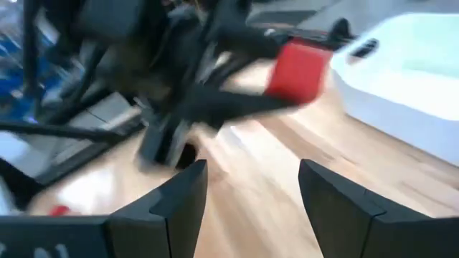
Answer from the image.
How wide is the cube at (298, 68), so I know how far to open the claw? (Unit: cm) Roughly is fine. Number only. 3
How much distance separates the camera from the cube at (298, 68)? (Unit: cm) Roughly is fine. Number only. 16
